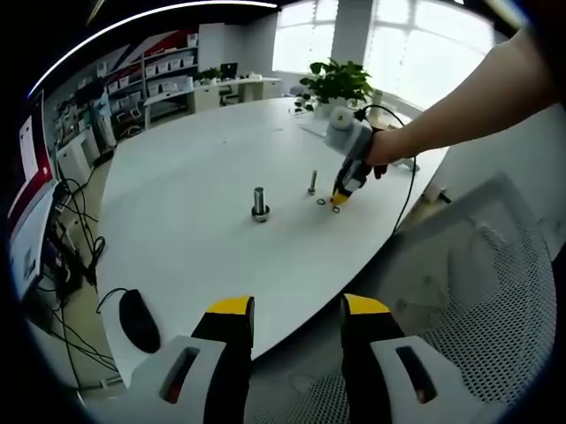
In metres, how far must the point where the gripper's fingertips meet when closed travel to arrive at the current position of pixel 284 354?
0.161

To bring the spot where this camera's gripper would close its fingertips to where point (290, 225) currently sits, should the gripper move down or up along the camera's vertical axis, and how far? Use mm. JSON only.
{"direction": "up", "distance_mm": 30}

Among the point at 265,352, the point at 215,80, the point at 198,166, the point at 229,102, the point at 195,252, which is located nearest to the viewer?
the point at 265,352

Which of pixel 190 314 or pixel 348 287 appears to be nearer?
pixel 190 314

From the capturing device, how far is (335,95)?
85.2 centimetres

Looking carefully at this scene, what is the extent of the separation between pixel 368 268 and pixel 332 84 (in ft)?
3.115

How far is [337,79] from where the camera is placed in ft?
2.627

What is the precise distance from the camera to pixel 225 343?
5.8 centimetres

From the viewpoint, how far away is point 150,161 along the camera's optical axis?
1.669 feet

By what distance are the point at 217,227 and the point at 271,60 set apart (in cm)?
467.5

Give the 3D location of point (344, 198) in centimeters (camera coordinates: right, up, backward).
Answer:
(10.3, 3.4, -37.4)

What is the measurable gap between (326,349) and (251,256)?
0.626 feet

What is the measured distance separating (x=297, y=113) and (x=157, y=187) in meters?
0.810

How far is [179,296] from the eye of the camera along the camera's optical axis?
0.235 m

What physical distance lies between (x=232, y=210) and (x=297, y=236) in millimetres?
146

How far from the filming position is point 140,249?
27.6 centimetres

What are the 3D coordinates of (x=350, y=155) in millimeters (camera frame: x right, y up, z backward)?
(93, 99, -290)

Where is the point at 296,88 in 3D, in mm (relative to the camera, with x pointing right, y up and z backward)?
(43, 2305, -2869)

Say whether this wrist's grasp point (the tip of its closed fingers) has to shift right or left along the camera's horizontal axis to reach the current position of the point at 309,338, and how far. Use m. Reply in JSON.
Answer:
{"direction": "right", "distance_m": 0.025}

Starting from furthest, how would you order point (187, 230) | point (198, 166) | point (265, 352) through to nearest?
point (198, 166) > point (187, 230) > point (265, 352)

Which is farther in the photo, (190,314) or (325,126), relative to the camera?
(325,126)

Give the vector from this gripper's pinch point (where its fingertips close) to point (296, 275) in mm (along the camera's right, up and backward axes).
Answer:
(6, -45, -163)

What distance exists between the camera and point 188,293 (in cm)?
24.1

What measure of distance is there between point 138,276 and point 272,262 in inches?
10.14

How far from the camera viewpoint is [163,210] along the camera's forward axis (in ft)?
1.163

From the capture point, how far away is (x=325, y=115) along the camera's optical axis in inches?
37.06

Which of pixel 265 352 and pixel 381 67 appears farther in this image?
pixel 381 67
